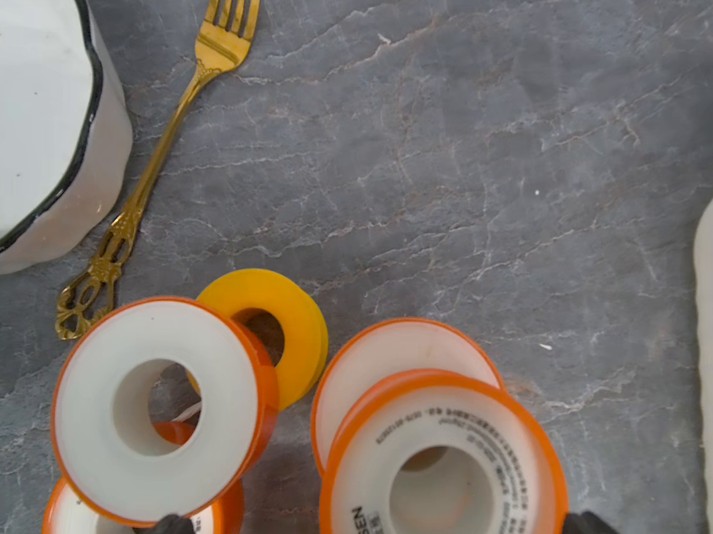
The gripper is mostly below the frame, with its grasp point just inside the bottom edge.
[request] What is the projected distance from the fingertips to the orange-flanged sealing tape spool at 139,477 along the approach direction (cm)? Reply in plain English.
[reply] Measured along the approach axis, the fingertips are short of the orange-flanged sealing tape spool at 139,477 by 3 centimeters.
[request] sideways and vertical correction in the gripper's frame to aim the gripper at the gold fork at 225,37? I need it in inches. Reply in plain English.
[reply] To line the gripper up with the gold fork at 225,37 in its own frame, it should move 3 inches to the left and 4 inches up.
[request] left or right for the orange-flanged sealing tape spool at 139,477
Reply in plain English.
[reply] From the hand's current position, the orange-flanged sealing tape spool at 139,477 is to the left.
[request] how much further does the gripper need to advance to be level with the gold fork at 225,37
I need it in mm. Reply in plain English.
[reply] The remaining forward travel before the fingers are even with the gold fork at 225,37 is 171 millimeters.
